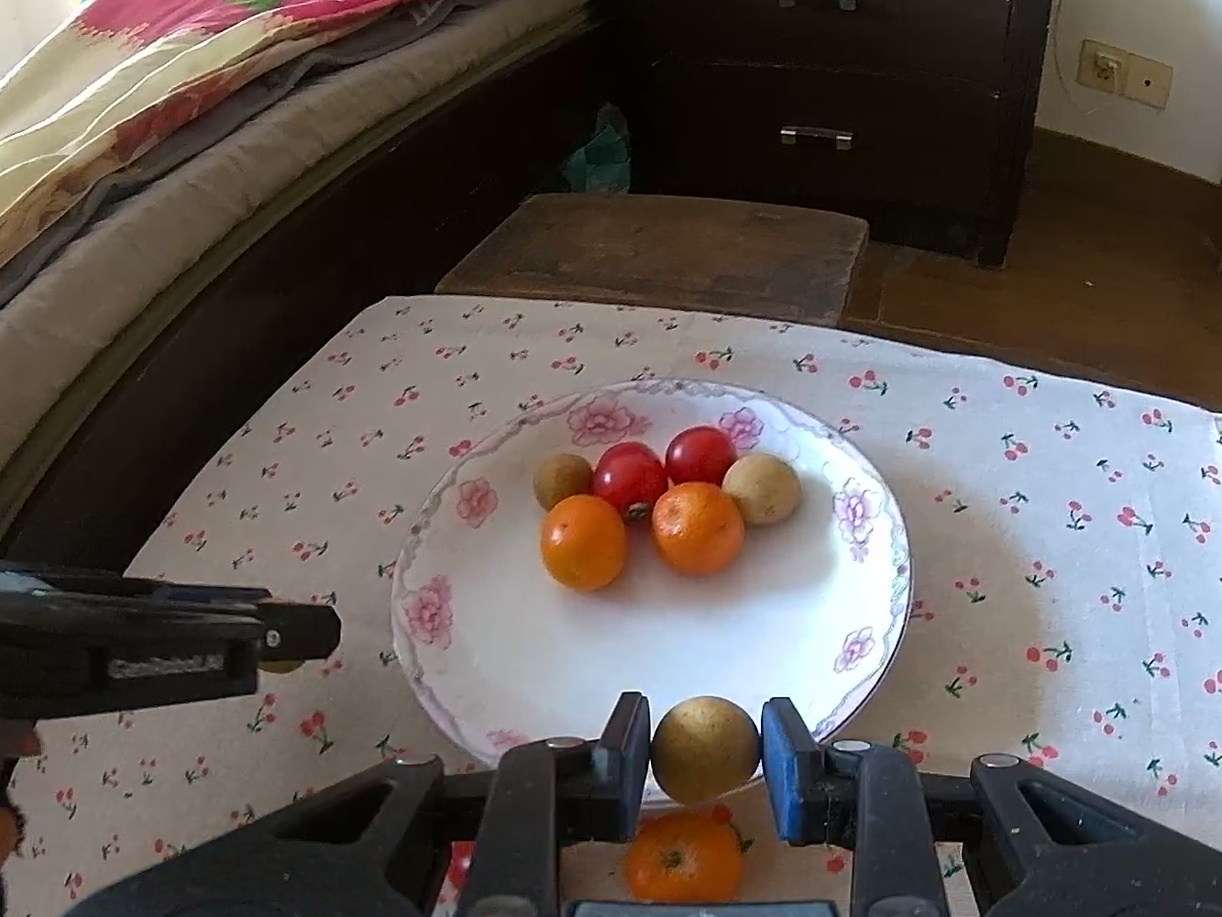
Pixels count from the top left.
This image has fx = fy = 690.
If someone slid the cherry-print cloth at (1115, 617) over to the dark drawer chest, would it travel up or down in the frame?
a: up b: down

a

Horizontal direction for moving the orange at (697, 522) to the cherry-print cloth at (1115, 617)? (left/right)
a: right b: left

a

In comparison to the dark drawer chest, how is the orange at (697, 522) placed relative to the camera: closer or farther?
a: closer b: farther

a

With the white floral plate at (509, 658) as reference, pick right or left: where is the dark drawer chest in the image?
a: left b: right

b

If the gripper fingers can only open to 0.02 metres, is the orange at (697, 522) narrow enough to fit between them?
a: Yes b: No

b

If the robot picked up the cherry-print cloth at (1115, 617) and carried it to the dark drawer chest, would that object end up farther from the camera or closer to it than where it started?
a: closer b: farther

b

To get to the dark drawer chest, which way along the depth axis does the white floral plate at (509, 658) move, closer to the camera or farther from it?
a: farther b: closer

a

